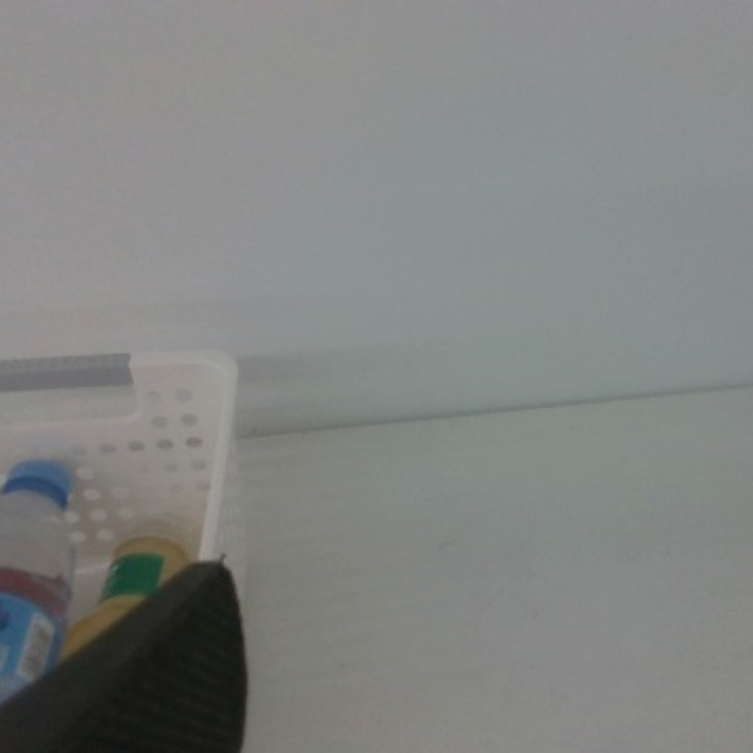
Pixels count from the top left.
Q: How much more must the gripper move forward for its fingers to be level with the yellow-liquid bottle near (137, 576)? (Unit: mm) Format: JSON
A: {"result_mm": 332}
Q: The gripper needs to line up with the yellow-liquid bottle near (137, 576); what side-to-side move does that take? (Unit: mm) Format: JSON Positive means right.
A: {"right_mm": -197}
